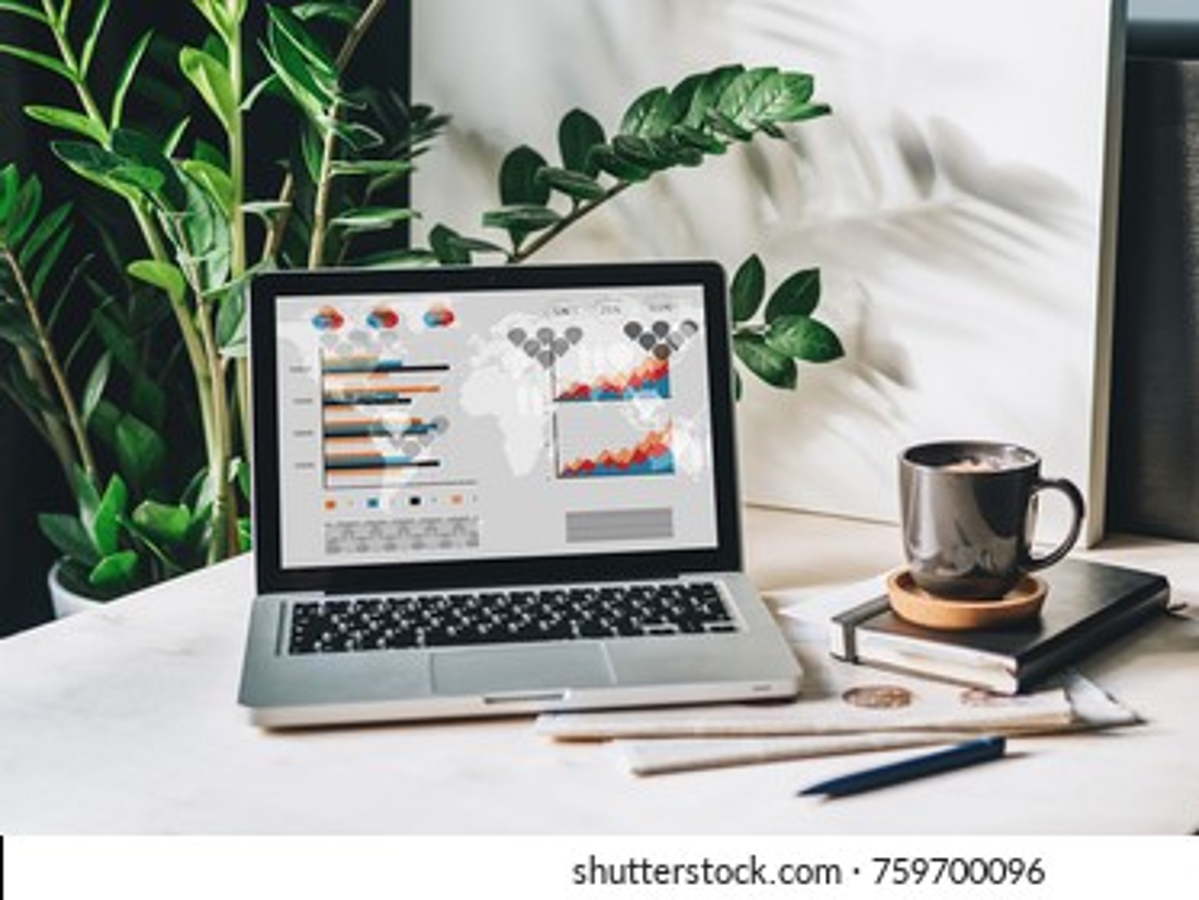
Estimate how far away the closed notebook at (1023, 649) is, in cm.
122.8
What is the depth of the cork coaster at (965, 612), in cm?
122.9
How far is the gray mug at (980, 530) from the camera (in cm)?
123.5
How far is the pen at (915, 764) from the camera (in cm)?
105.4
